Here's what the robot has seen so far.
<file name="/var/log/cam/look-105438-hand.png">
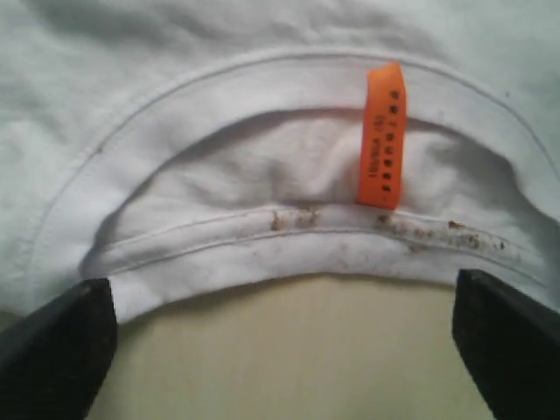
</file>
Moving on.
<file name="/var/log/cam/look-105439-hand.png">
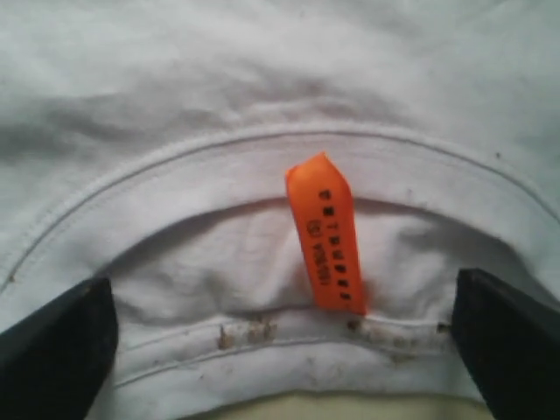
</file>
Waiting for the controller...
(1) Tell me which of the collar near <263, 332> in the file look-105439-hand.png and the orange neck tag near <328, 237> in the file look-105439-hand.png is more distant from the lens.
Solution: The collar is further away.
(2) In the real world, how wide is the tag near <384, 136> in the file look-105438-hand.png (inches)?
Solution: It measures about 0.5 in.
